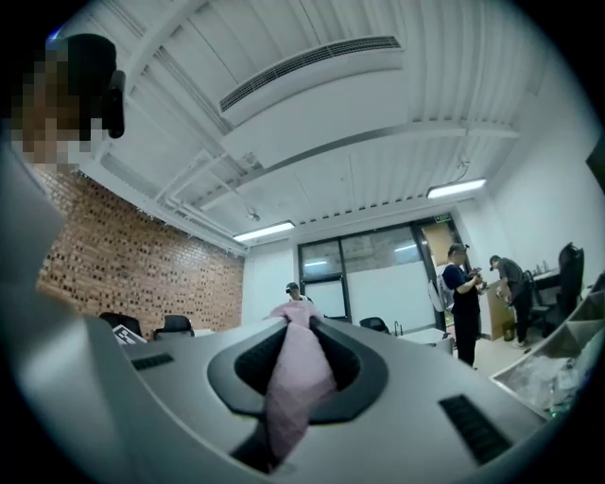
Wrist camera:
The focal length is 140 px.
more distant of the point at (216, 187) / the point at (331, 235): point at (331, 235)
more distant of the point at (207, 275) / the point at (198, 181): point at (207, 275)
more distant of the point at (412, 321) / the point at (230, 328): point at (230, 328)
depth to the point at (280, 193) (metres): 2.1
